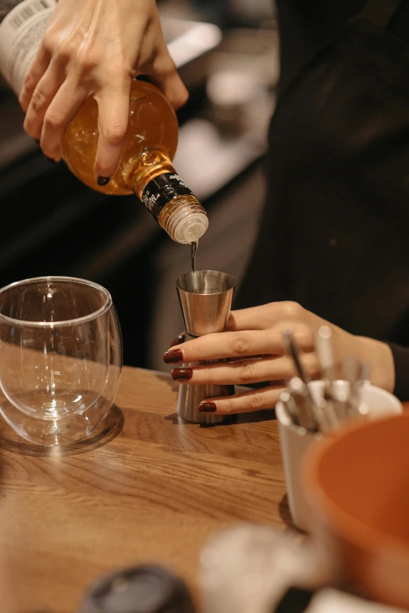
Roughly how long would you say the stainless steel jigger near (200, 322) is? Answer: About 0.112 metres.
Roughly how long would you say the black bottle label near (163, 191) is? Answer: About 0.032 metres.
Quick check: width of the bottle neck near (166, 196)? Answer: About 0.032 metres.
